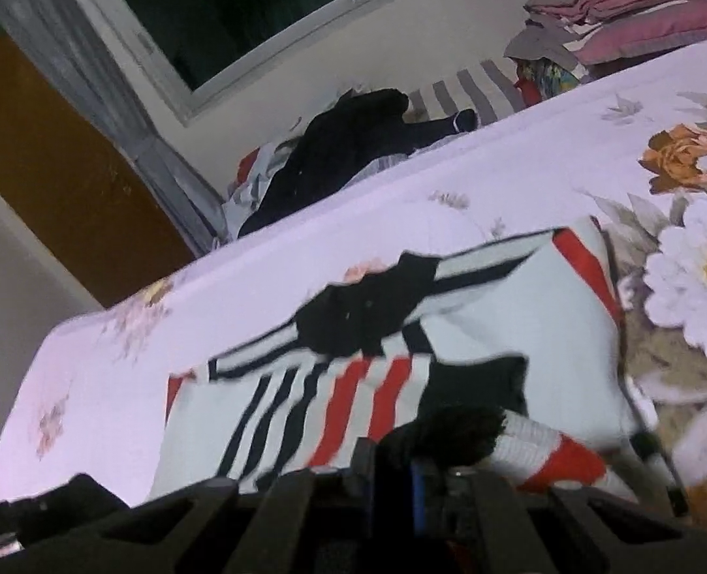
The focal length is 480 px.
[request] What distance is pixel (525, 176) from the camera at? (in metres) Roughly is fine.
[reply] About 0.5 metres.
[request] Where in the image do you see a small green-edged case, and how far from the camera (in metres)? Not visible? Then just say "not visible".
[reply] not visible
